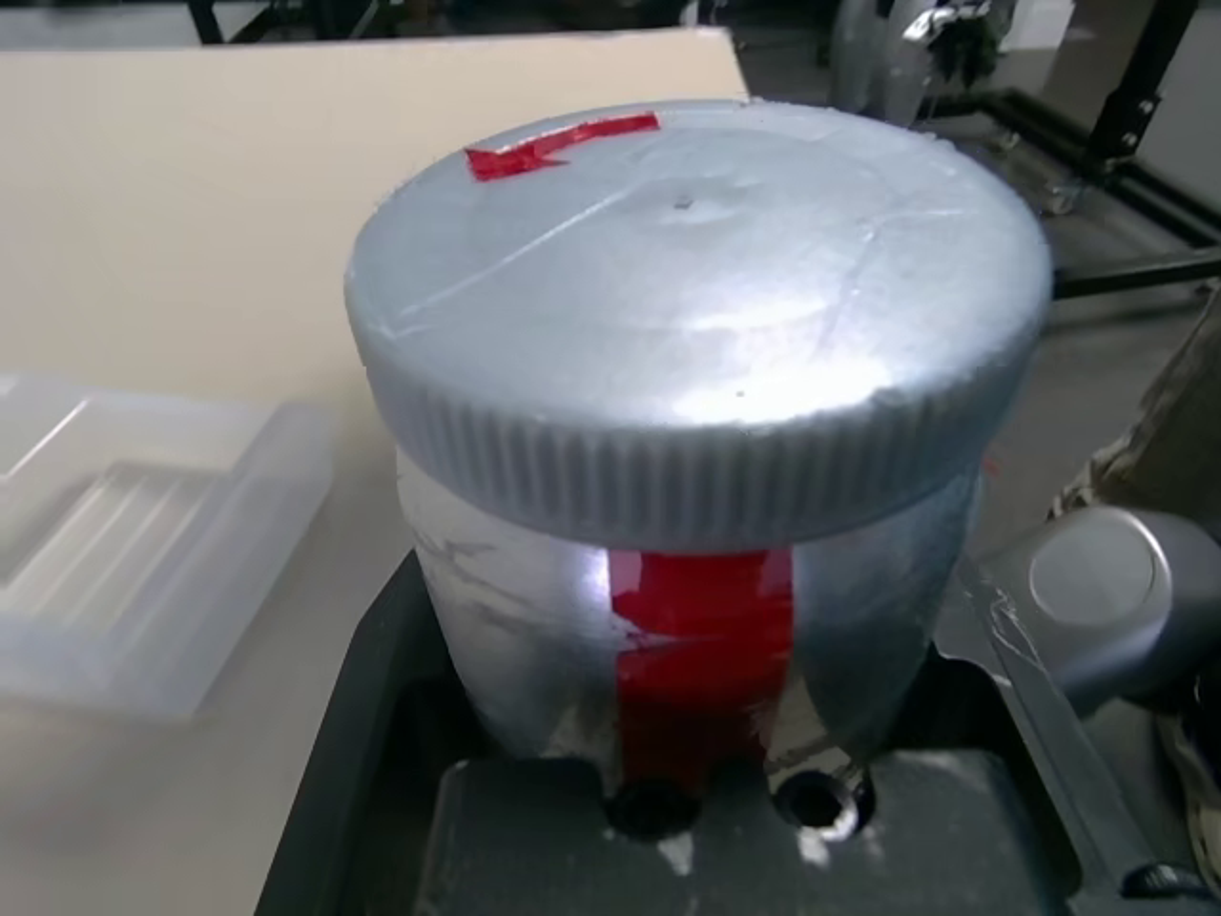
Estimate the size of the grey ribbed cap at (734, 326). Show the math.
Actual span ≈ 5.2 cm
Edge pixels: (351, 326), (1038, 326)
Apparent span = 1038 - 351 = 687 px
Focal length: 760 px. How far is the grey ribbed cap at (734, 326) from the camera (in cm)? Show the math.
Depth = focal length * actual span / apparent span = 760 * 5.2 / 687 = 5.8 cm
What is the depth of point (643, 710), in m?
0.07
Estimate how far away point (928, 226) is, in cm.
6.3
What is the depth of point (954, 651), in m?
0.08
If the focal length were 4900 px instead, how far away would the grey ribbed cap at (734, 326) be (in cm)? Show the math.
Depth = focal length * actual span / apparent span = 4900 * 5.2 / 687 = 37.1 cm
